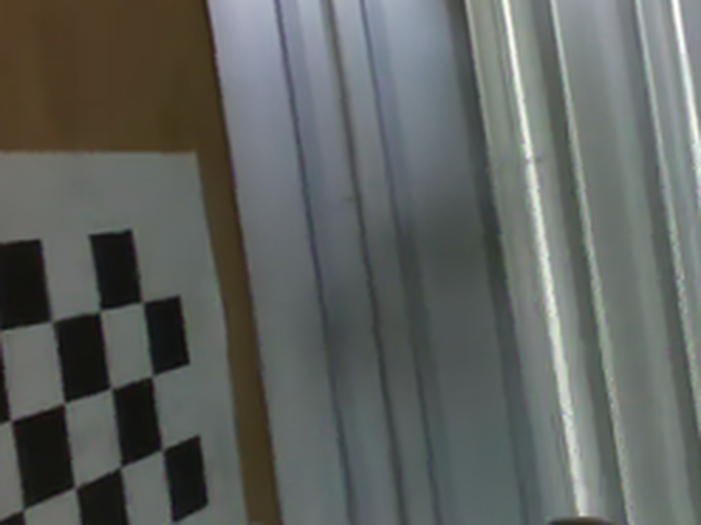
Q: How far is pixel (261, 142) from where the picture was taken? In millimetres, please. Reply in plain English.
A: That's 593 mm.
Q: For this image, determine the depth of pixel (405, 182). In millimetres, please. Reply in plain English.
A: Estimated at 592 mm.
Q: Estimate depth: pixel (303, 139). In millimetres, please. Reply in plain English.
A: Around 593 mm.
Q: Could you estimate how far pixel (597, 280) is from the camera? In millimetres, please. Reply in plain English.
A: I'd estimate 590 mm.
